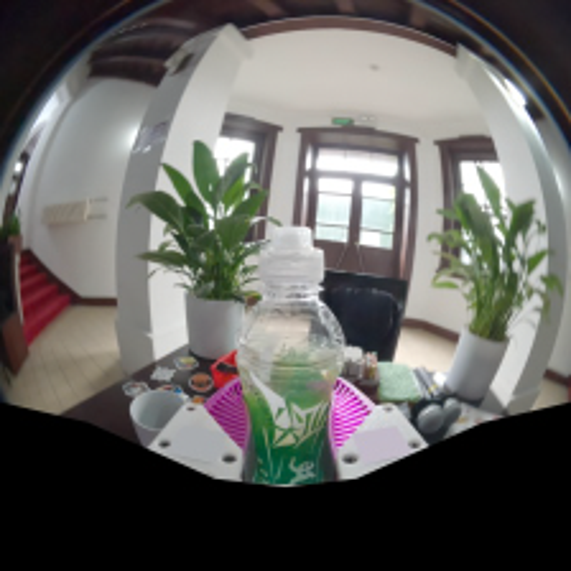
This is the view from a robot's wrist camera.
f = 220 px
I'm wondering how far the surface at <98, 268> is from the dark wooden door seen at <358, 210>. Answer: Around 384.4 centimeters
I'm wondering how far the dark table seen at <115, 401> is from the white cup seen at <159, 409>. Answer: Around 14.8 centimeters
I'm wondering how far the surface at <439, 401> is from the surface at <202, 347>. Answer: Around 53.2 centimeters
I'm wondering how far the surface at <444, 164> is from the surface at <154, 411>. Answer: Around 352.1 centimeters
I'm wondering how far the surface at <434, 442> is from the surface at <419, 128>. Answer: Around 362.4 centimeters
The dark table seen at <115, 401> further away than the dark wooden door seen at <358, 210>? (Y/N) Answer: N
